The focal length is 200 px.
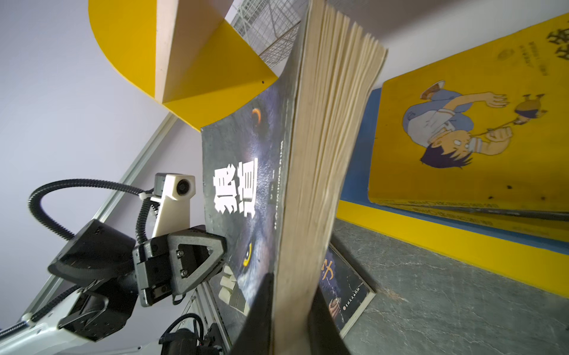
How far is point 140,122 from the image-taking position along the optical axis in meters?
0.614

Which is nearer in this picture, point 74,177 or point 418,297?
point 418,297

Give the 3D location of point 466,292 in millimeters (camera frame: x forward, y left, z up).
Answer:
(257, -230, -147)

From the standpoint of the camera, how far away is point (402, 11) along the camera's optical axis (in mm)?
396

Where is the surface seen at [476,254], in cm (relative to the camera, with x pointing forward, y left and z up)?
(26.0, -24.7, -10.3)

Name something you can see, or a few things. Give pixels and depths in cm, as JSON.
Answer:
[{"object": "yellow cartoon book", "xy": [461, 138], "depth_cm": 17.1}]

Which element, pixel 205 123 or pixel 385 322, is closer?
pixel 385 322

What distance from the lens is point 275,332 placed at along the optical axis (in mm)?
69

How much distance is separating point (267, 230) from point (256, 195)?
35 mm

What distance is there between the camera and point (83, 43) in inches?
21.27

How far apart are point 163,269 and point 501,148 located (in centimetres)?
33.7

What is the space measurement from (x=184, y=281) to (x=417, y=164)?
0.897 feet

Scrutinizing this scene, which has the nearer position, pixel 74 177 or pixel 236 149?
pixel 236 149

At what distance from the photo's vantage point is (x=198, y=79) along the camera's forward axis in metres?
0.367

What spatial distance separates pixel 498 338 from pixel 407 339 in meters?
0.096

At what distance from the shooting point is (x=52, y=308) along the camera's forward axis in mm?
287

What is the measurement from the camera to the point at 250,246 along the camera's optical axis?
0.173 meters

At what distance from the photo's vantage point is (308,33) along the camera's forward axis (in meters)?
0.064
